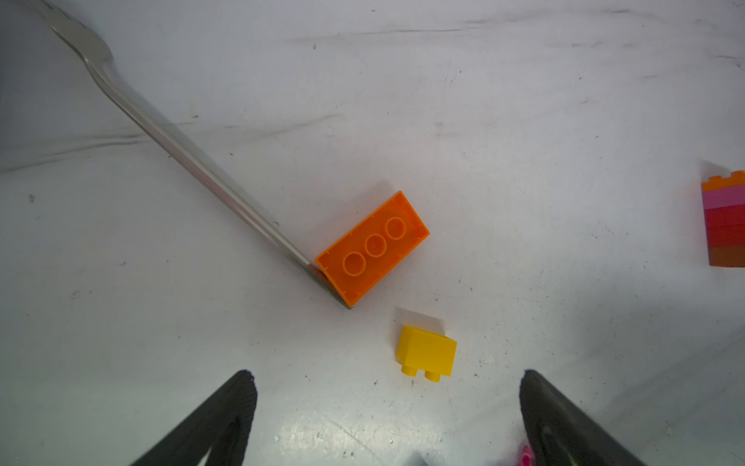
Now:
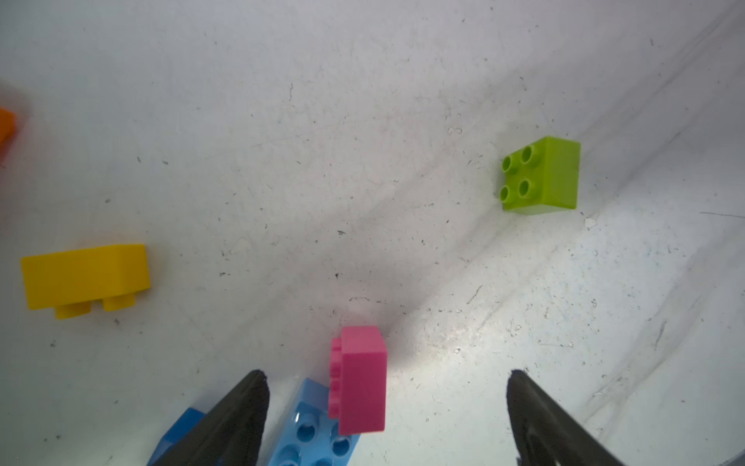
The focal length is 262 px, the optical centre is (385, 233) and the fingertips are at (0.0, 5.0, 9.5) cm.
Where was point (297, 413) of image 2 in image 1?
out of view
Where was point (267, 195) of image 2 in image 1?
[512, 332]
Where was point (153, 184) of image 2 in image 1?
[461, 299]
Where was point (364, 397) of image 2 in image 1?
out of view
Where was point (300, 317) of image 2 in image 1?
[505, 426]
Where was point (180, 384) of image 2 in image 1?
[429, 445]
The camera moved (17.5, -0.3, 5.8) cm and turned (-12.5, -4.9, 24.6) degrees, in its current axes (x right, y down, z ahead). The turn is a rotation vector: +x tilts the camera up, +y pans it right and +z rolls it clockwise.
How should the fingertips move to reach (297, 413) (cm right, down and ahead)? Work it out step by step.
Match in image 1: out of view, so can't triangulate
Depth ≈ 11.1 cm
Right of the camera ≈ -3.7 cm
Down from the camera ≈ 7.1 cm
Offset = (right, down, depth) − fingertips = (-3.7, 7.1, 11.1) − (0.0, 5.0, 9.5) = (-3.7, 2.1, 1.6) cm
Between the fingers? no
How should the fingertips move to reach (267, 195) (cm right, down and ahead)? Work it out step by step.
Match in image 1: (512, 332)
Lens distortion: small
Corrected for the turn = (512, 332) rotated by (12.5, 4.9, -24.6) degrees = (554, 210)
Parallax in x = 554 − 267 = 287 px
Pixels from centre = 554 − 385 = 169 px
Depth = (focal length × move right − pixels from centre × move ahead) / parallax = (262 × 17.5 − 169 × 5.8) / 287 = (4585 − 980.2) / 287 = 3604.8 / 287 = 12.6 cm
Right of the camera = (x − centre x) × depth / focal length = (267 − 385) × 12.6 / 262 = -5.7 cm
Down from the camera = (y − centre y) × depth / focal length = (195 − 233) × 12.6 / 262 = -1.8 cm
Offset = (right, down, depth) − fingertips = (-5.7, -1.8, 12.6) − (0.0, 5.0, 9.5) = (-5.7, -6.8, 3.1) cm
Between the fingers? no
